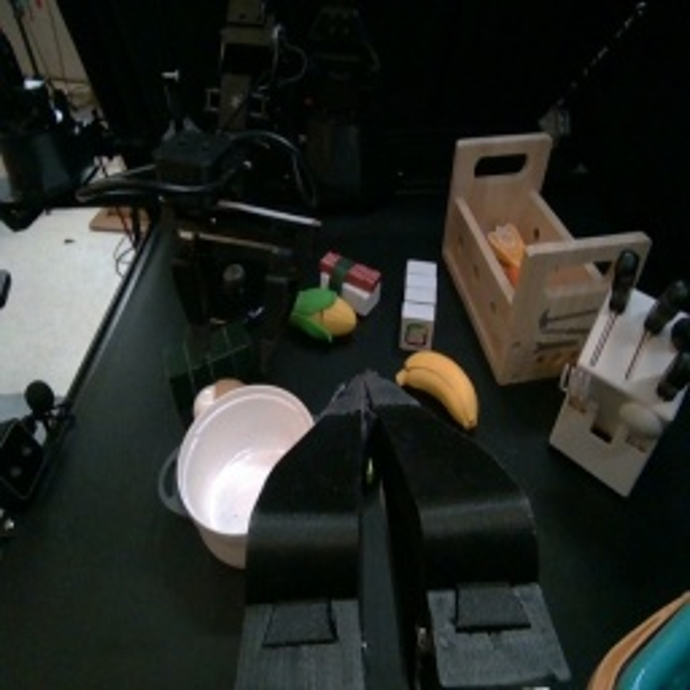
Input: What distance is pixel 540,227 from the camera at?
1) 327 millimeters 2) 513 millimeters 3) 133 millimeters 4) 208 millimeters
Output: 2) 513 millimeters
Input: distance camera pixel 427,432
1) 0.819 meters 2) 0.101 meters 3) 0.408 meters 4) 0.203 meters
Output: 2) 0.101 meters
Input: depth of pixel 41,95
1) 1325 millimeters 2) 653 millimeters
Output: 2) 653 millimeters
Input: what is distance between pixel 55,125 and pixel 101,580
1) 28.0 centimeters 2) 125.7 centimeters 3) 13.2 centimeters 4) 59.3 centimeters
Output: 4) 59.3 centimeters
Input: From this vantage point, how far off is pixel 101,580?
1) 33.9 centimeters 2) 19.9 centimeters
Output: 1) 33.9 centimeters
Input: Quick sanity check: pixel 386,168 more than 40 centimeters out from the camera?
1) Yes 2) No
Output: 1) Yes
